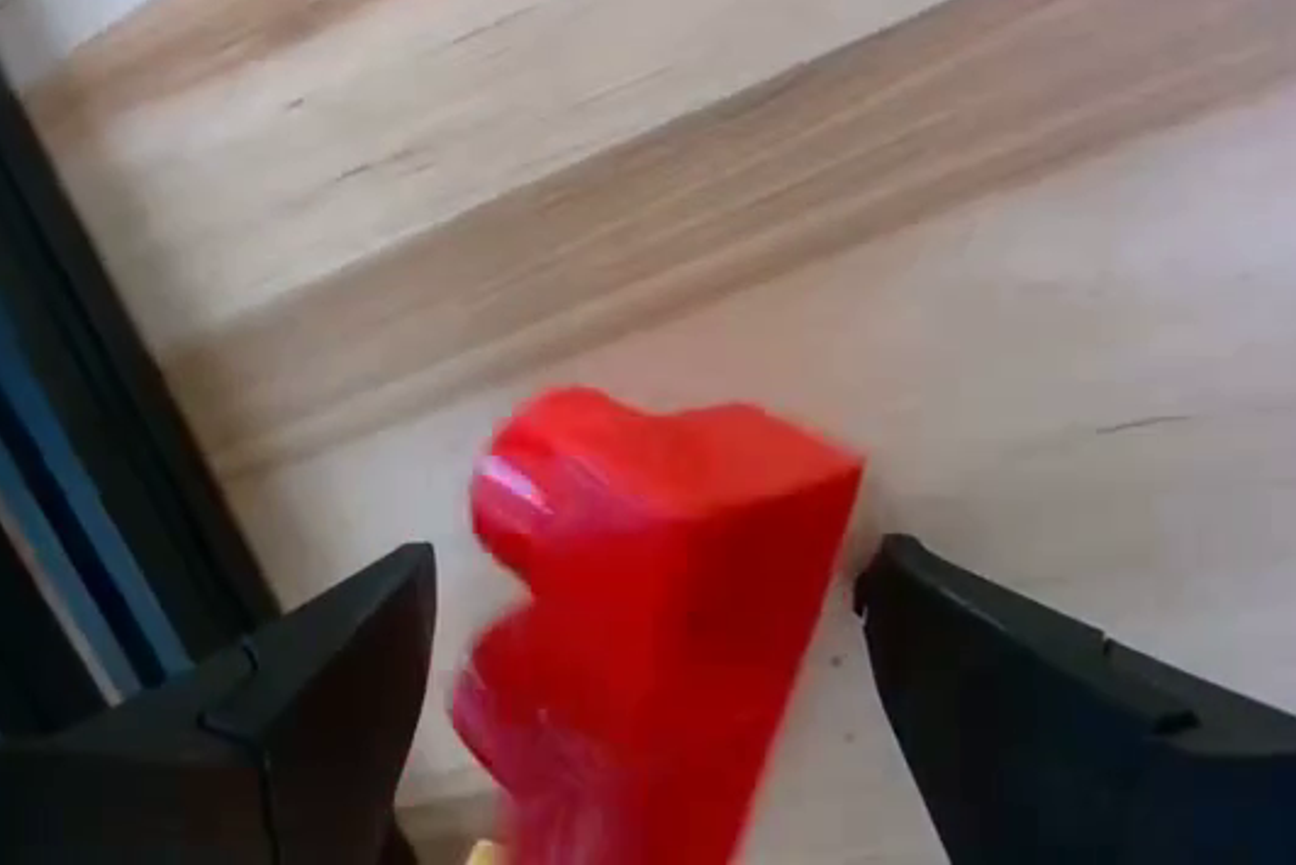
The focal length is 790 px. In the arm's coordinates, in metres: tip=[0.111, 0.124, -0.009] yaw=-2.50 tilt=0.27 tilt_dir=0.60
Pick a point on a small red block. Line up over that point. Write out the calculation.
Small red block: pixel (641, 595)
Going straight down, the gripper lands at: (650, 570)
Gap right in the picture ≈ 0.004 m
Gap up in the picture ≈ 0.010 m, after correcting for the viewing angle (in raw pixels, the point is below the landing spot)
Picture right, in the arm's axes = (cos(yaw), sin(yaw)) = (cos(-2.50), sin(-2.50)) = (-0.801, -0.598)
Picture up, in the arm's axes = (-sin(yaw), cos(yaw)) = (0.598, -0.801)
Move = gap right · picture right + gap up · picture up = 0.004 · (-0.801, -0.598) + 0.010 · (0.598, -0.801) = (0.003, -0.010) m
New position = tip + move = (0.111, 0.124) + (0.003, -0.010) = (0.114, 0.114) m
Length of the move = √(0.003² + (-0.010)²) = 0.010 m
Lined up before the move (within 0.02 m)? 0.010 < 0.02, so yes
